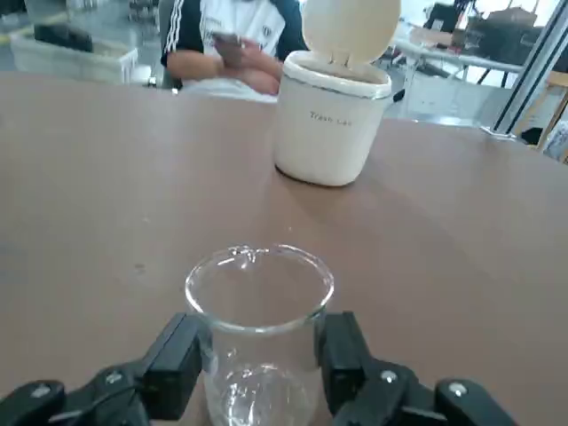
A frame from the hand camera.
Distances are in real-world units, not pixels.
Q: Judging from the image, how far is the point at (500,39) from the point at (417,339)? Tell me briefly.
A: Just about 107.4 inches.
Q: Which one is deeper in the image, the point at (319,261) or the point at (417,339)? Tell me briefly.
A: It's the point at (319,261).
Q: Less than 5.6 inches from the camera: is that where the point at (242,227) is?
A: No.
Q: Check whether the point at (56,300) lies at a greater depth than the point at (539,193).
A: No.
Q: What's the spatial distance between the point at (56,300) and the point at (539,193)? Tell me briefly.
A: The distance is about 26.1 inches.
Q: Along the viewing direction, how far away is the point at (500,39)? Tell me briefly.
A: Somewhere near 89.7 inches.
